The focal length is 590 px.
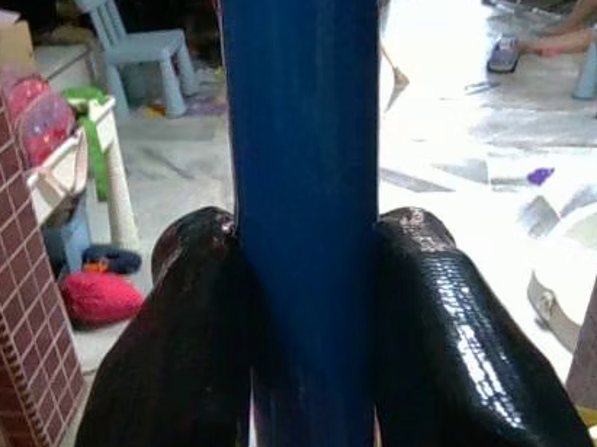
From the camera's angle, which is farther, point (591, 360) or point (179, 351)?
point (591, 360)

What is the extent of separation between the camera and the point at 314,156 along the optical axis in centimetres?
7.5

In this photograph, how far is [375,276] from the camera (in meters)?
0.086

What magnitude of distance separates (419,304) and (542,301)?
1188 millimetres

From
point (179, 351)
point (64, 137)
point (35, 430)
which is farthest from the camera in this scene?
point (64, 137)

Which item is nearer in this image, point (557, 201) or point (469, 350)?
point (469, 350)

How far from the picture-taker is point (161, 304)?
7.1 cm

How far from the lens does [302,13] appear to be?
69 mm

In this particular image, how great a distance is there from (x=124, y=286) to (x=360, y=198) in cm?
124.4

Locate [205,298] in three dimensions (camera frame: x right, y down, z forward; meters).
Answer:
(-0.012, 0.009, 0.072)

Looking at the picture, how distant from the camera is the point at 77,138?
114.5cm

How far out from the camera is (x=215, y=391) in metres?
0.063

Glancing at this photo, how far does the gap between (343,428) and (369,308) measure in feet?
0.067

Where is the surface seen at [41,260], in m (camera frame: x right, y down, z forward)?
(-0.421, 0.061, 0.944)

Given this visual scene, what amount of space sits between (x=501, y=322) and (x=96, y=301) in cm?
123.1

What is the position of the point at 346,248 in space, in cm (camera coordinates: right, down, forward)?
(0.6, 0.3, 8.0)

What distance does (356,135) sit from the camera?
7.6 centimetres

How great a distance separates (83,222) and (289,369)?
4.602 ft

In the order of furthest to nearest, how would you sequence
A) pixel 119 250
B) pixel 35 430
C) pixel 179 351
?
pixel 119 250, pixel 35 430, pixel 179 351

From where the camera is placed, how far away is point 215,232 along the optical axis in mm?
84

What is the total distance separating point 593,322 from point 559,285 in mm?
221

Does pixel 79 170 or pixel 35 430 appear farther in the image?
pixel 79 170

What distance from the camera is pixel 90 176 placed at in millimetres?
1183
